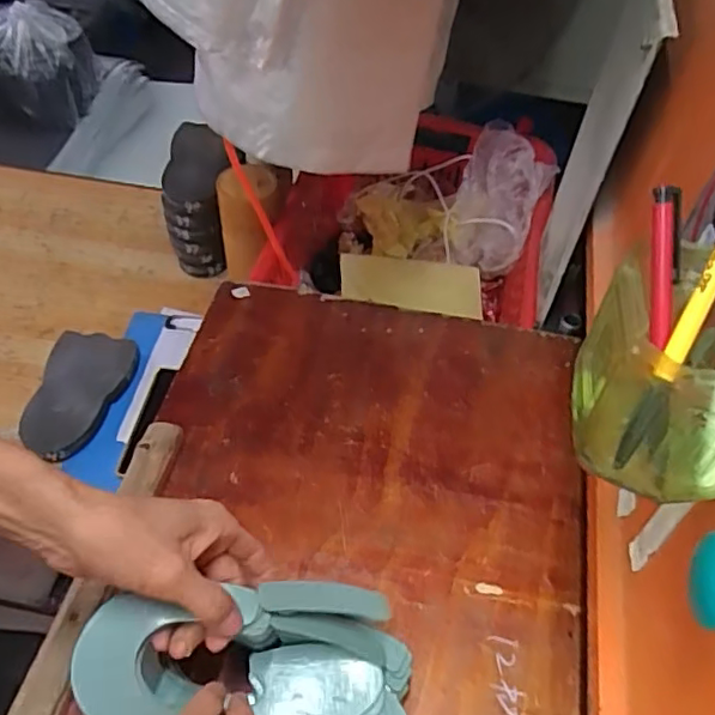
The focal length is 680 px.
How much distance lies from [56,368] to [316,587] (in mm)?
617

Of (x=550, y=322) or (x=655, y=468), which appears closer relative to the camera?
(x=655, y=468)

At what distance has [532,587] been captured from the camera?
54.8cm

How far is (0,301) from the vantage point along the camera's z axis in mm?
999

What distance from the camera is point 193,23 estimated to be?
1.529 feet

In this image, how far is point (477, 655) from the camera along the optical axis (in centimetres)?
51.0

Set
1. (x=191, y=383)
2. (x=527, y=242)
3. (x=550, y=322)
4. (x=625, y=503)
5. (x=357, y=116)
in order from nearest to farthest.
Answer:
(x=625, y=503)
(x=357, y=116)
(x=191, y=383)
(x=550, y=322)
(x=527, y=242)

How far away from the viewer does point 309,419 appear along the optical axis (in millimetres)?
638

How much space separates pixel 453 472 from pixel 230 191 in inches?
19.01

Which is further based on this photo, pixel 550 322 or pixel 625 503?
pixel 550 322

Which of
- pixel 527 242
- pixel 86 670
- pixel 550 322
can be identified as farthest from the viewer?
pixel 527 242

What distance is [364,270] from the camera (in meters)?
0.998

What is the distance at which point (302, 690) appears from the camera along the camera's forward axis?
1.439ft

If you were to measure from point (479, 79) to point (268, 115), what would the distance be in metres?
1.052

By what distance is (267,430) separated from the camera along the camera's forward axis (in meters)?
0.626

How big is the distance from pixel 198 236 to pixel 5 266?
1.019ft

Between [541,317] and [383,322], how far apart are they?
0.185 metres

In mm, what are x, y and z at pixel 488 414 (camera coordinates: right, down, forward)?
(125, 56, 658)

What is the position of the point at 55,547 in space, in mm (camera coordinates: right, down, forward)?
(-168, 106, 369)

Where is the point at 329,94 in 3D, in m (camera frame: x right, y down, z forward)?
(-0.020, -0.188, 0.499)

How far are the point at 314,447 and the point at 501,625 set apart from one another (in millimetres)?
219

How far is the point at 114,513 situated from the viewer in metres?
0.370

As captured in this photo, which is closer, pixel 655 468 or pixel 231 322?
pixel 655 468
